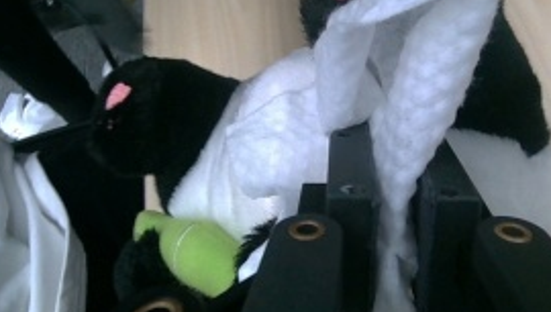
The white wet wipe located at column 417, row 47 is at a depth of 75 mm.
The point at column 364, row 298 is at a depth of 76 mm.
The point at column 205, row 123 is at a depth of 169 mm.
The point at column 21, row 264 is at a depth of 325 mm.
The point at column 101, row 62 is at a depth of 1196 mm.
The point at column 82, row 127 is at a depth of 487 mm.
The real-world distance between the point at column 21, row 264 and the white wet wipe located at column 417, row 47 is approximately 328 mm.
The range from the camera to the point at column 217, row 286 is 104 mm.
